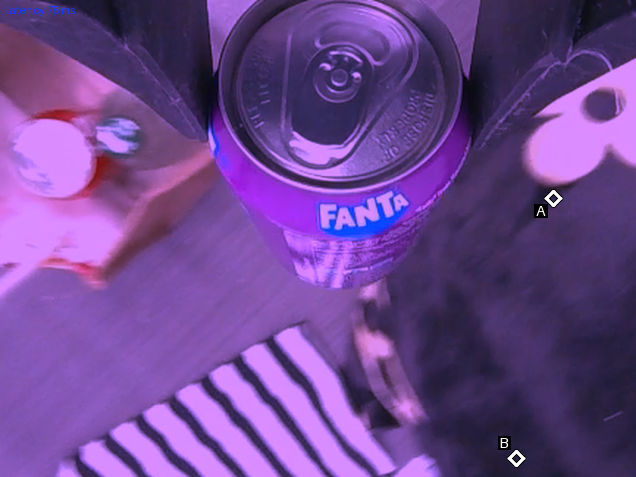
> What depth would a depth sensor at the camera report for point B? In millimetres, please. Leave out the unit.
309
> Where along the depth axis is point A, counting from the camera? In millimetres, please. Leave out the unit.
317
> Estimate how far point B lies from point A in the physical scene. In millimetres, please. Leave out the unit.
142
